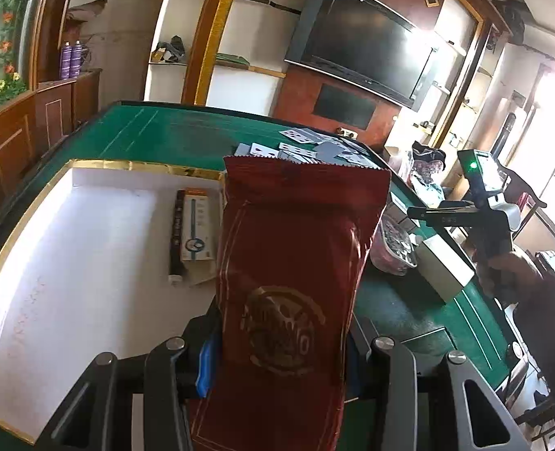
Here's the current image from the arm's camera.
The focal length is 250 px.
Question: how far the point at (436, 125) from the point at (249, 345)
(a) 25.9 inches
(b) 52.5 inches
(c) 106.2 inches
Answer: (c)

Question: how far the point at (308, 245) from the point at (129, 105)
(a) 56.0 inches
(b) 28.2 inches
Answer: (b)

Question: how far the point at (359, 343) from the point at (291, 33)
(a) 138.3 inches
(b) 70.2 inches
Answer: (b)

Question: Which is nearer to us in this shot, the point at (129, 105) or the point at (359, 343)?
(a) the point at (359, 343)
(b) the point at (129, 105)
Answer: (a)

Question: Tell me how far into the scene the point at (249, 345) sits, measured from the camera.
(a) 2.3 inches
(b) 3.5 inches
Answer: (b)

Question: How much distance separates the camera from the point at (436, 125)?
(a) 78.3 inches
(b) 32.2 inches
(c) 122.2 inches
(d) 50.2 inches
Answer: (a)

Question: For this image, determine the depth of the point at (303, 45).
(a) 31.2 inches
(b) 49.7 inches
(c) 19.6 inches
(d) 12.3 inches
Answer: (b)

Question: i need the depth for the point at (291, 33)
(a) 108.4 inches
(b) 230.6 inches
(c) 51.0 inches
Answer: (c)

